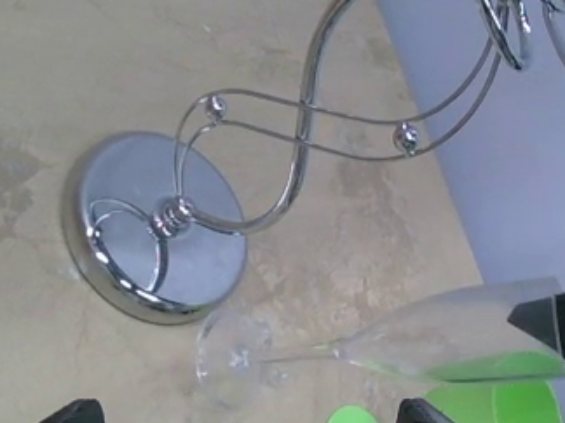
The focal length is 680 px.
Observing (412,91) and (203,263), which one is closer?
(203,263)

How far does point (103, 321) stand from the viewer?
0.453 m

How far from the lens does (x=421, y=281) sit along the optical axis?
2.293ft

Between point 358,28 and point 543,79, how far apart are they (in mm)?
212

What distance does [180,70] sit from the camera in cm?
59.4

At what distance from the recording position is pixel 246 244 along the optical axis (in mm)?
543

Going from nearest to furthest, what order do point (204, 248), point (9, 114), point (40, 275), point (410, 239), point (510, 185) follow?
point (40, 275) < point (9, 114) < point (204, 248) < point (410, 239) < point (510, 185)

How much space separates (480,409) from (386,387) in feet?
0.609

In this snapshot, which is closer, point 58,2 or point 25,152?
point 25,152

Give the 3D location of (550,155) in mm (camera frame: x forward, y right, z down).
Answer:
(753, 293, -60)

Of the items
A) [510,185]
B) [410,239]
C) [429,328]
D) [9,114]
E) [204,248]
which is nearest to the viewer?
[429,328]

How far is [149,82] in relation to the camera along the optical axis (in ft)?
1.852

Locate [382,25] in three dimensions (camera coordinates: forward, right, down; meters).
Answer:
(0.844, 0.120, -0.220)

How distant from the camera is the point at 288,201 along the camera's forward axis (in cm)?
42.3

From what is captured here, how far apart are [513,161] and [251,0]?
33.9cm

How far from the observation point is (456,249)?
0.763m

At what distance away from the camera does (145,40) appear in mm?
582

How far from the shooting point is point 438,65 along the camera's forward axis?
2.770 ft

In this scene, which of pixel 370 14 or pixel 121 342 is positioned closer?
pixel 121 342

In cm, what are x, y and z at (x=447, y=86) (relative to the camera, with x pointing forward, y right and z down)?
(83.8, 19.8, -14.8)

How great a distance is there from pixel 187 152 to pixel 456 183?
0.421m

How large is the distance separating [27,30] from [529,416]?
458 mm
